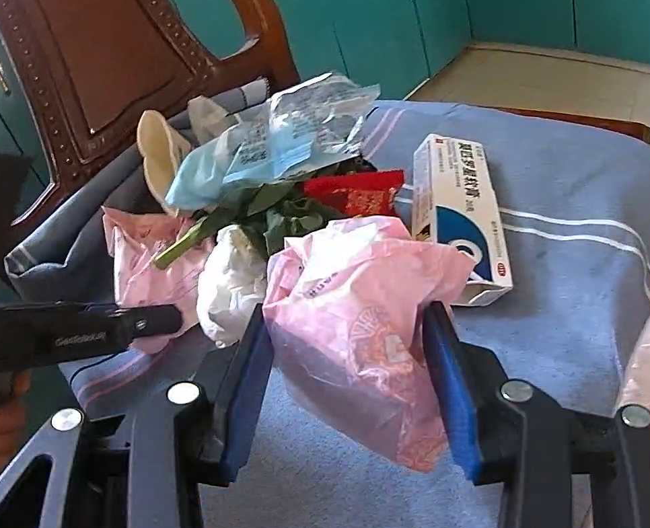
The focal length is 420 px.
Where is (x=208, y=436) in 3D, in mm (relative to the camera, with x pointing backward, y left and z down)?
(-73, 22, 34)

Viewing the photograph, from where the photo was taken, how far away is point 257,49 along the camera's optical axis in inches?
16.51

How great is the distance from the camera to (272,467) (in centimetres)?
18.6

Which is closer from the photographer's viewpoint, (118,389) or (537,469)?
(537,469)

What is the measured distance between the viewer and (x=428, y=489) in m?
0.155

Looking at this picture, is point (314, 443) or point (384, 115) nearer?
point (314, 443)

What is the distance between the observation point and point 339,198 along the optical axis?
0.245 meters

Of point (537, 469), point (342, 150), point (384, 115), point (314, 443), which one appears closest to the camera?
point (537, 469)

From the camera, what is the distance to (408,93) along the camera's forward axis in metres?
1.215

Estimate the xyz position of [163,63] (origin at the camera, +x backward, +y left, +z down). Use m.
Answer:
(-0.353, 0.164, -0.192)

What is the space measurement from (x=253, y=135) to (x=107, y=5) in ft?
0.798

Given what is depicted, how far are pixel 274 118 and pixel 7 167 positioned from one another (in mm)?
148

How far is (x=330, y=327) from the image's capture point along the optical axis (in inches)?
4.24

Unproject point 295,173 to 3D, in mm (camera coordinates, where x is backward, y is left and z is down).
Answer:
(-222, 17, -49)

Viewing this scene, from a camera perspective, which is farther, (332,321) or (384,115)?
(384,115)

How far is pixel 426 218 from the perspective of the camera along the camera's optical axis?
0.236 metres

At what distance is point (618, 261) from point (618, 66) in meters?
1.397

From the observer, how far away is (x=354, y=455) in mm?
179

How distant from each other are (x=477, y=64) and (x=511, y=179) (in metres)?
1.322

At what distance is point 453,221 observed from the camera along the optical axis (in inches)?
8.89

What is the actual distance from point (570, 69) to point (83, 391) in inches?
60.48

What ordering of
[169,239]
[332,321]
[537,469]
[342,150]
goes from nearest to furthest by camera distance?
[537,469] → [332,321] → [342,150] → [169,239]

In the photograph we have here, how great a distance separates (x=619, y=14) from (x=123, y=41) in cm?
142.9
